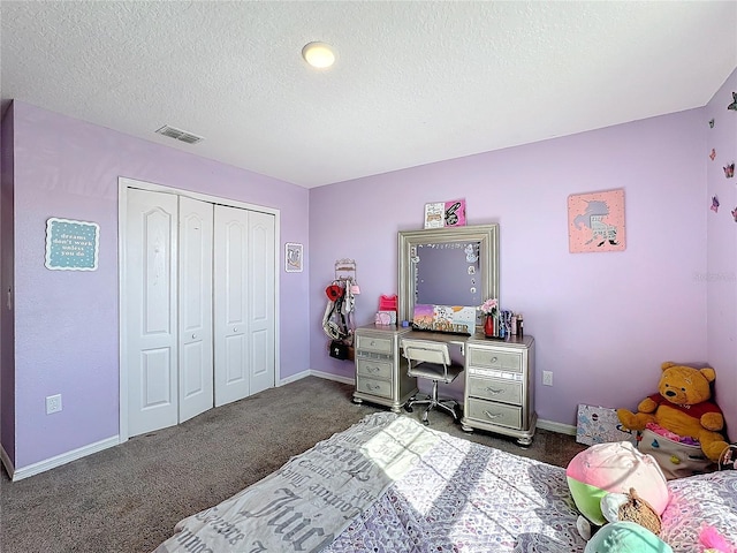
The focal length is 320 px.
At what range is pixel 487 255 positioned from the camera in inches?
118

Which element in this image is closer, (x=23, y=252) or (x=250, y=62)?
(x=250, y=62)

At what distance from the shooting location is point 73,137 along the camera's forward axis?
2.36 m

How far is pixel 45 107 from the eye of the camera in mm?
2205

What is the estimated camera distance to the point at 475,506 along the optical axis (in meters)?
1.16

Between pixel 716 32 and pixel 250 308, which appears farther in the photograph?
pixel 250 308

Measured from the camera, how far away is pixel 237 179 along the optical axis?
11.4 feet

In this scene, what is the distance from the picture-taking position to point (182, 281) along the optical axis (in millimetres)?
2992

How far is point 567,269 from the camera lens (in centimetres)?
269

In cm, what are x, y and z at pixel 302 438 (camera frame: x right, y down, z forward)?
(-55, 134, 264)

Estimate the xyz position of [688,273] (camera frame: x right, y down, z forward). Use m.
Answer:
(2.26, -0.02, 2.27)

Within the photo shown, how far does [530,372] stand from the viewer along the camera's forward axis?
2574 mm

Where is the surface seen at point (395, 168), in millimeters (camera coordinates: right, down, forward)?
(301, -1197, 3561)

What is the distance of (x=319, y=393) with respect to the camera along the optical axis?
3654 millimetres

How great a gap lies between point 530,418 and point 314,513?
2.12m

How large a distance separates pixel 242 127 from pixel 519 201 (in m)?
2.44

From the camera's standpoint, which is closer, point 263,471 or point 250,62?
point 250,62

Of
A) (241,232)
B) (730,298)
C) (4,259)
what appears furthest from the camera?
(241,232)

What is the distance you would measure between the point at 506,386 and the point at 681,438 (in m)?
1.02

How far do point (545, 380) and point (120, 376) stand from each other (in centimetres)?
355

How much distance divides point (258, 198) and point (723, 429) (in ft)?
13.9

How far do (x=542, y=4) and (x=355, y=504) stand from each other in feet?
7.07

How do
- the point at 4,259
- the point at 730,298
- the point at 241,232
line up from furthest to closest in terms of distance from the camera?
1. the point at 241,232
2. the point at 4,259
3. the point at 730,298
